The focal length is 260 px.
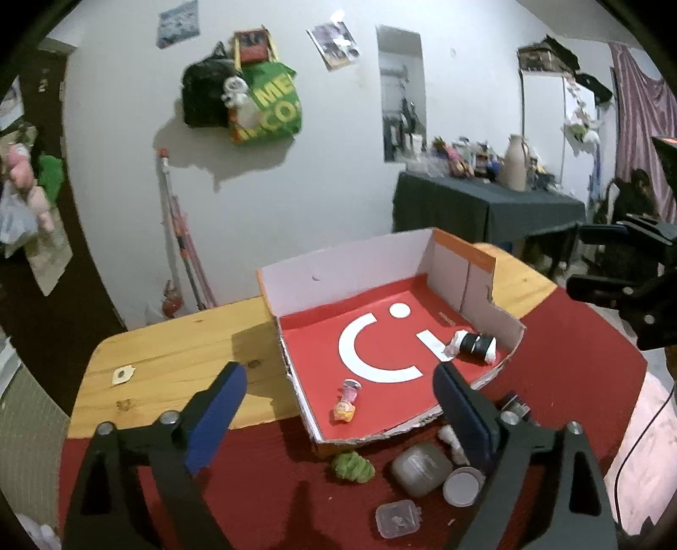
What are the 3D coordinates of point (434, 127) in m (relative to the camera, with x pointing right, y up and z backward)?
(0.567, 0.994, -1.240)

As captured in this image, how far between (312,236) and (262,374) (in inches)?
46.09

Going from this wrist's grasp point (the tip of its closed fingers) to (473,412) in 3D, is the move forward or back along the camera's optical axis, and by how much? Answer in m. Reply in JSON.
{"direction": "back", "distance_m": 0.060}

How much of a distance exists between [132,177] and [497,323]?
4.922 feet

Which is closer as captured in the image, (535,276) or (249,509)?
(249,509)

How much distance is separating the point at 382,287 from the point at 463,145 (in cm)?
138.8

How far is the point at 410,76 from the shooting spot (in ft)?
3.675

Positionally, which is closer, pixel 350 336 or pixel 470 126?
pixel 350 336

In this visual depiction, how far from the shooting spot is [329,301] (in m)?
0.384

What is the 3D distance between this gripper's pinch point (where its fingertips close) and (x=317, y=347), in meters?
0.223

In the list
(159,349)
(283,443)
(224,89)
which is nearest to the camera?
(283,443)

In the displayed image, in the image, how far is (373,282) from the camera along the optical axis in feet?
1.311

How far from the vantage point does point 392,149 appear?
4.207 ft

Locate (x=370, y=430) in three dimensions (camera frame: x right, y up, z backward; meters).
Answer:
(0.032, -0.138, -0.236)

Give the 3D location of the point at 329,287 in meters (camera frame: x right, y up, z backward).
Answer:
(-0.014, 0.009, -0.374)

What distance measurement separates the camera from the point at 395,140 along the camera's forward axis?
4.143 feet

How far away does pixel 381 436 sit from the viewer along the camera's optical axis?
196mm

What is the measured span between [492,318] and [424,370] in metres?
0.126

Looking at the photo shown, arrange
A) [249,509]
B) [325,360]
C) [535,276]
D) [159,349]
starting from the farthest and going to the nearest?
[535,276] → [159,349] → [325,360] → [249,509]

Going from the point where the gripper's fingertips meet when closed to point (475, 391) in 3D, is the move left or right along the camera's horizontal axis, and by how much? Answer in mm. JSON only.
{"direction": "right", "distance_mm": 49}

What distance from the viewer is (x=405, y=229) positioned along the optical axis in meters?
1.440

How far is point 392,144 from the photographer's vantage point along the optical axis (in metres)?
1.267

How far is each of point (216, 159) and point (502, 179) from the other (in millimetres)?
1494

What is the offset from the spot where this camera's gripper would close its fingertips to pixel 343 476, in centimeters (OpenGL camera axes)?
(0.4, -12.5, -5.7)

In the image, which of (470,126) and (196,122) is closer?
(196,122)

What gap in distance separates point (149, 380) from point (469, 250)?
0.510m

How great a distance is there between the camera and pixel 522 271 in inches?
18.93
